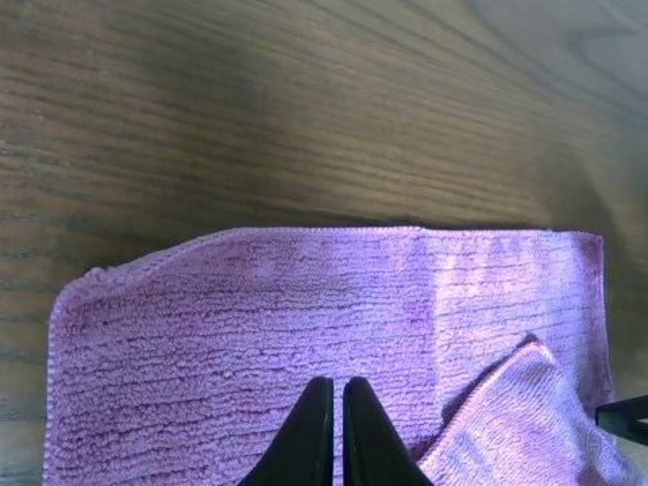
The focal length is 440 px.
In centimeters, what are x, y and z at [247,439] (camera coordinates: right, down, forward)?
(-2.7, 7.1, 15.8)

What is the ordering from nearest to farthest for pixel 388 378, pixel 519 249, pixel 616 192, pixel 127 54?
pixel 127 54
pixel 388 378
pixel 519 249
pixel 616 192

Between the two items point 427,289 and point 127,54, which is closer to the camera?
point 127,54

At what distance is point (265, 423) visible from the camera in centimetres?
16.2

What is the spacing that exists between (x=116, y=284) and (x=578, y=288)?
0.254 meters

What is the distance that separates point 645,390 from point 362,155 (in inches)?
10.00

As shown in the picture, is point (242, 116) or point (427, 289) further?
point (427, 289)

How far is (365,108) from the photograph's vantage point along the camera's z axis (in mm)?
215

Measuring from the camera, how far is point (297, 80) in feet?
0.655

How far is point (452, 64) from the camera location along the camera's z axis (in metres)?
0.251

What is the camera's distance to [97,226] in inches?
5.97

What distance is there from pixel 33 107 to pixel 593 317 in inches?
11.91

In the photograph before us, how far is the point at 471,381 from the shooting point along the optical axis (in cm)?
21.2

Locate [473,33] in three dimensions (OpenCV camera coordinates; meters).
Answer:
(0.091, -0.128, 0.264)

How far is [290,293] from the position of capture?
0.177 m

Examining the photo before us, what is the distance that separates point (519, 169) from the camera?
26.2cm

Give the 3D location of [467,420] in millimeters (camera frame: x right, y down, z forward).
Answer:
(67, 83, 202)

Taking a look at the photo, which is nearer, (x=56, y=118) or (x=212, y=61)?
(x=56, y=118)

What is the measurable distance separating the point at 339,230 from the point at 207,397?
8.2 cm

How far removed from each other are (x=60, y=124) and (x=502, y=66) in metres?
0.247

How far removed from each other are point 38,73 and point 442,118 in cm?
18.5

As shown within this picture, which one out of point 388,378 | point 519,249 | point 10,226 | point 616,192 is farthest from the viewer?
point 616,192

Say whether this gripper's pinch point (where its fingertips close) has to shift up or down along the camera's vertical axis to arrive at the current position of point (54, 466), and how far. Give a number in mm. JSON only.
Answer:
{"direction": "down", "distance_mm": 33}

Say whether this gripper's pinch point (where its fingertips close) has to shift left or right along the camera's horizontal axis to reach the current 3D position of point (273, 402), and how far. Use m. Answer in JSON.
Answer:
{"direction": "left", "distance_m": 0.020}

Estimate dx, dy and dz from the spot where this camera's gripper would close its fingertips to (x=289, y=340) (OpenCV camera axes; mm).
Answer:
(-15, 5, 78)

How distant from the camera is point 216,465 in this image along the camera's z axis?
0.498ft

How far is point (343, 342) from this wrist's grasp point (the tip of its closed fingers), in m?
0.090
